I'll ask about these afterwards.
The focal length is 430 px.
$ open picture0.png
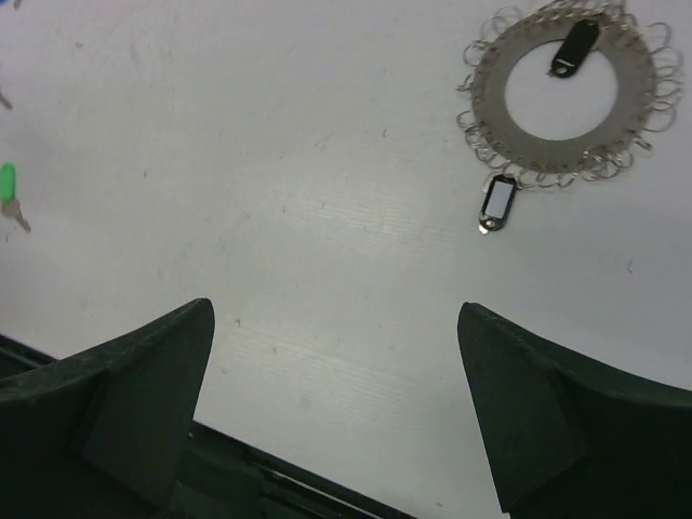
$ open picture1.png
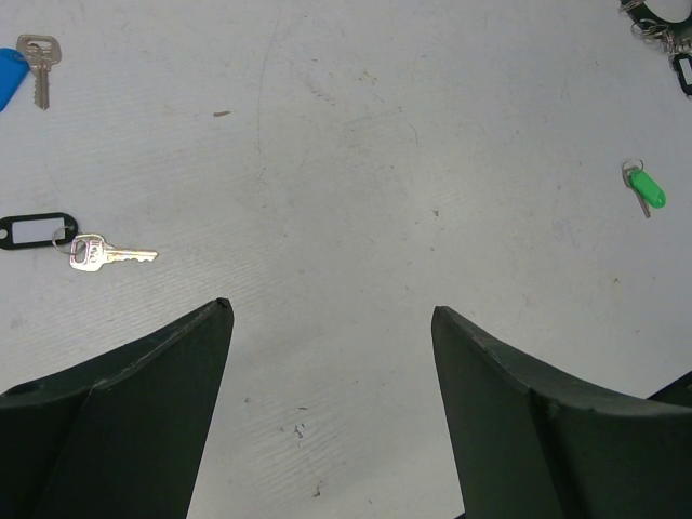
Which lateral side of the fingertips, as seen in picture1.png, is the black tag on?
left
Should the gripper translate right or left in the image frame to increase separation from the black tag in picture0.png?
left
